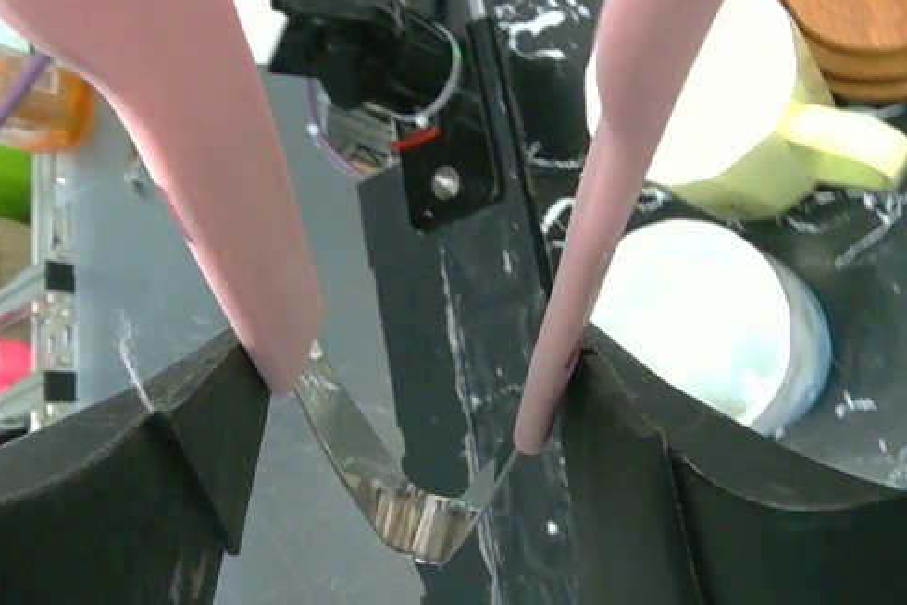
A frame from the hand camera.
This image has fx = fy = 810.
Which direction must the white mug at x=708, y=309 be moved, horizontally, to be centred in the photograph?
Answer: Left
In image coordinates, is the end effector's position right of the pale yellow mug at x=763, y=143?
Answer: No
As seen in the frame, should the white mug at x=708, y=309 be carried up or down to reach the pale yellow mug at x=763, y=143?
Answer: Up
